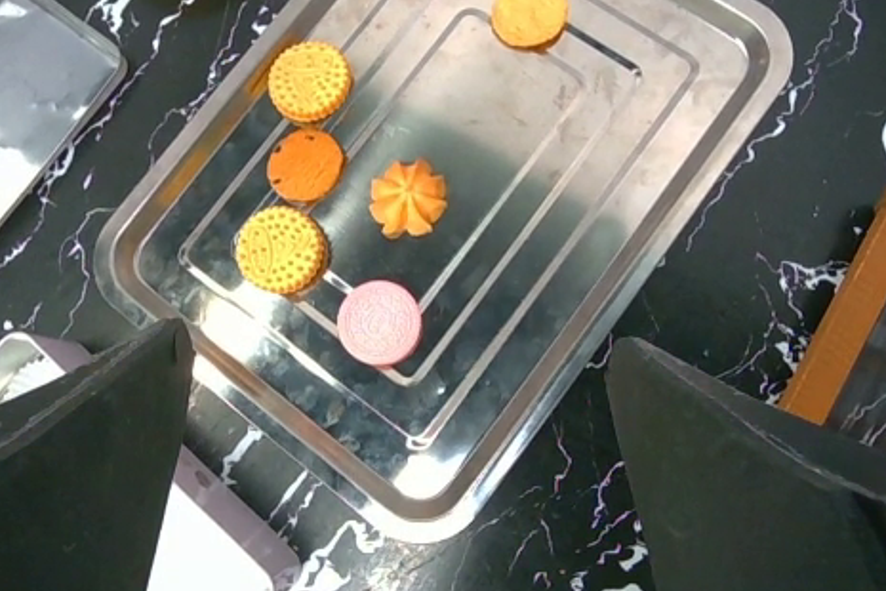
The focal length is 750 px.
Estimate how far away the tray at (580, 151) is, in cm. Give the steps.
Real span: about 25.5 cm
Edges: (259, 40), (623, 305)
Apparent span = sqrt((623 - 259)^2 + (305 - 40)^2) = 450 px
Distance = focal length * real span / apparent span = 750 * 25.5 / 450 = 42.5 cm
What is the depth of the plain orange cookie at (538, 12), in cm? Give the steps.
Real span: about 4.2 cm
Edges: (492, 12), (566, 12)
Apparent span = 566 - 492 = 74 px
Distance = focal length * real span / apparent span = 750 * 4.2 / 74 = 42.6 cm
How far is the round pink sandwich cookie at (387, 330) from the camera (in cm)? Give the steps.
Real span: about 4.6 cm
Edges: (350, 293), (411, 354)
Apparent span = sqrt((411 - 350)^2 + (354 - 293)^2) = 86 px
Distance = focal length * real span / apparent span = 750 * 4.6 / 86 = 40.1 cm
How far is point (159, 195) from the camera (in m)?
0.428
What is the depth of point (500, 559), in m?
0.376
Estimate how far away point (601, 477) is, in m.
0.378
